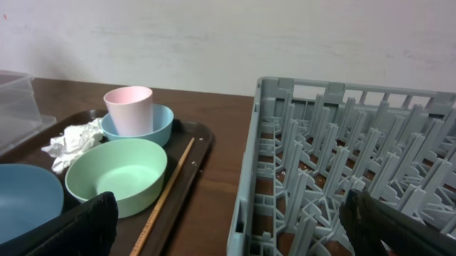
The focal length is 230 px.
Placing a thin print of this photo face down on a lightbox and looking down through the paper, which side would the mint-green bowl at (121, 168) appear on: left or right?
right
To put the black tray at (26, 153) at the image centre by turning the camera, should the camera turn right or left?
left
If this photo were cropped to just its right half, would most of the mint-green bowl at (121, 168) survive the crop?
no
